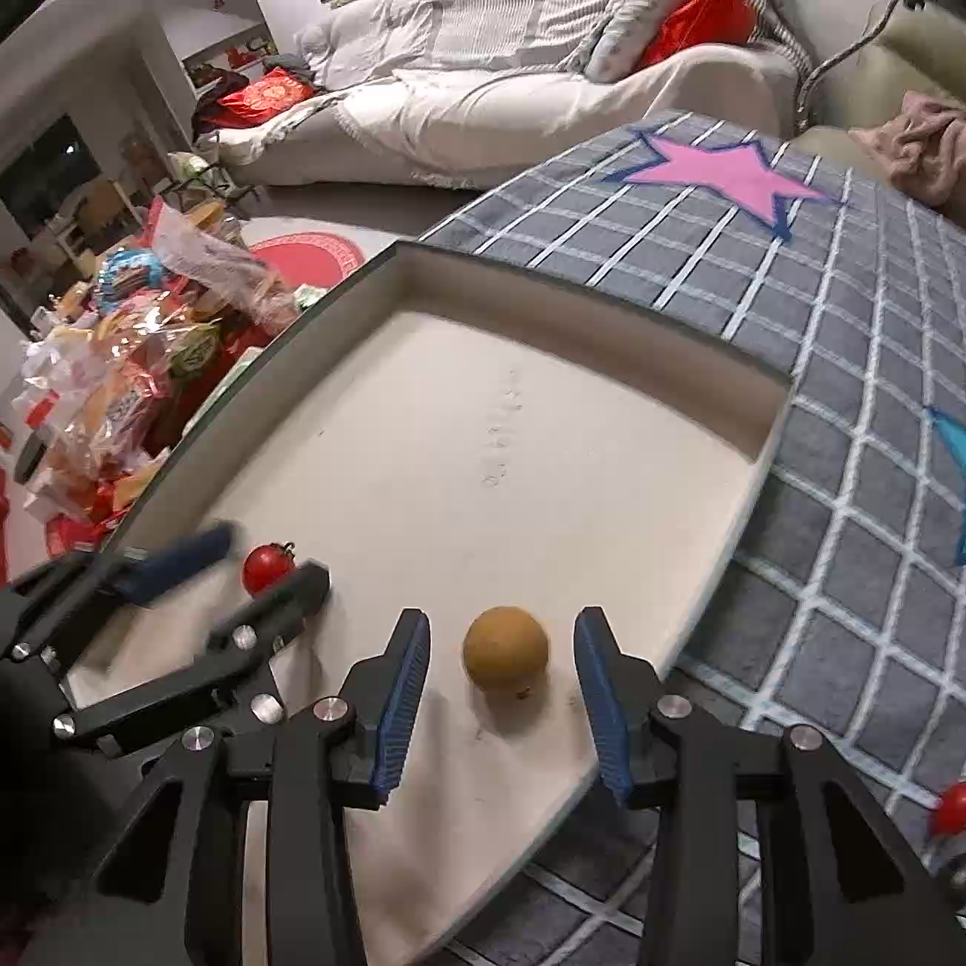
A tight bounding box around the tan round fruit at (504, 652) must grow to also include the red tomato at (269, 562). Which side edge has to be pushed outward, the left or right one?
(A) right
(B) left
B

If the robot finishes with the red tomato at (269, 562) and moves on to the tan round fruit at (504, 652), is its sideways motion in the image to the right or left?
(A) right
(B) left
A

